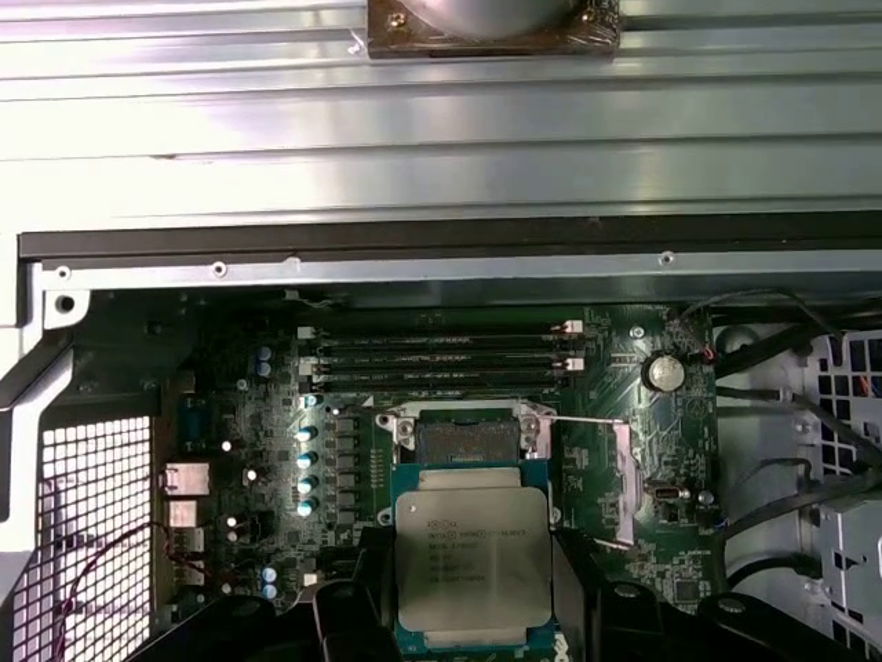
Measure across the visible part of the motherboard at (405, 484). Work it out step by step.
True span ≈ 30.3 cm
Opposite edges: (164, 487), (717, 481)
Span in pixels = √((717 − 164)² + (487 − 481)²) = 553 px
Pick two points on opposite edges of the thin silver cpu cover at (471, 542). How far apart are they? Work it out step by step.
True span ≈ 3.6 cm
Opposite edges: (470, 490), (475, 629)
Span in pixels = √((475 − 470)² + (629 − 490)²) = 139 px
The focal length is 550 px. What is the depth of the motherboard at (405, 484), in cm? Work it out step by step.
Distance = focal length × true span / span in pixels = 550 × 30.3 / 553 = 30.1 cm
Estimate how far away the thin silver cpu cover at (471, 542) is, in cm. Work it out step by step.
Distance = focal length × true span / span in pixels = 550 × 3.6 / 139 = 14.2 cm
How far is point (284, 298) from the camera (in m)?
0.28
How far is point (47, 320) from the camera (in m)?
0.17
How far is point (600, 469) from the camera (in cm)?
30.9
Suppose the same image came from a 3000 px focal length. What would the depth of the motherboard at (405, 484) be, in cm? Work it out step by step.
Distance = focal length × true span / span in pixels = 3000 × 30.3 / 553 = 164.4 cm
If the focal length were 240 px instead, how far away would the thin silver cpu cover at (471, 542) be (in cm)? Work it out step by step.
Distance = focal length × true span / span in pixels = 240 × 3.6 / 139 = 6.2 cm
